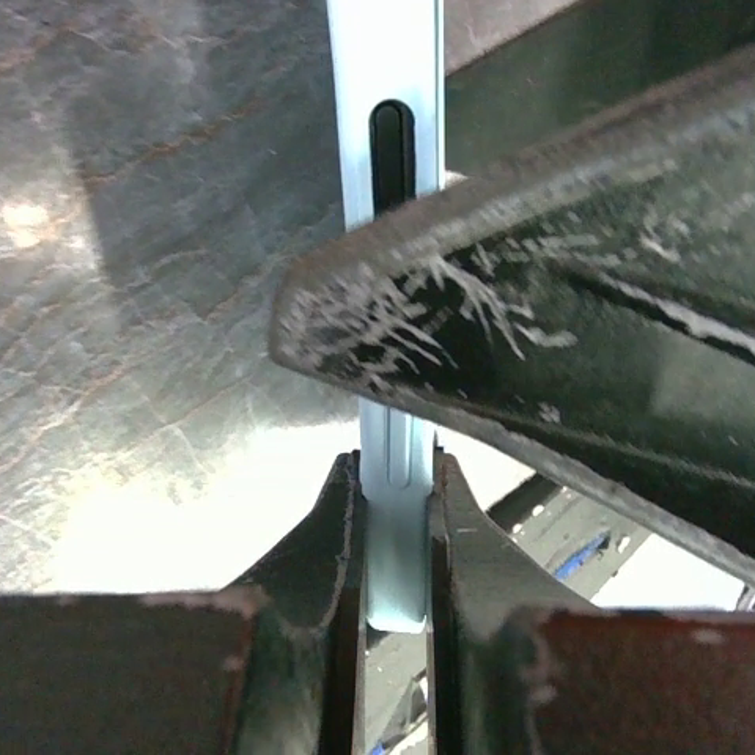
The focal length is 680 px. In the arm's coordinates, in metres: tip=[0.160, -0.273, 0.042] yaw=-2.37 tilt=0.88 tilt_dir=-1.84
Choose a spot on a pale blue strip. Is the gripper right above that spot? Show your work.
Pale blue strip: at (397, 535)
Where the gripper would land: (297, 407)
Gap right in the picture ≈ -0.036 m, after correcting for the viewing angle (in raw pixels, the point is right of the landing spot)
Gap up in the picture ≈ 0.022 m, after correcting for the viewing angle (in raw pixels, the point is below the landing spot)
Picture right, in the arm's axes = (cos(yaw), sin(yaw)) = (cos(-2.37), sin(-2.37)) = (-0.717, -0.697)
Picture up, in the arm's axes = (-sin(yaw), cos(yaw)) = (0.697, -0.717)
Move = gap right × picture right + gap up × picture up = -0.036 × (-0.717, -0.697) + 0.022 × (0.697, -0.717) = (0.041, 0.009) m
Target = tip + move = (0.160, -0.273) + (0.041, 0.009) = (0.201, -0.264) m
Distance to move = √(0.041² + 0.009²) = 0.042 m
Lined up (within 0.02 m)? 0.042 ≥ 0.02, so no
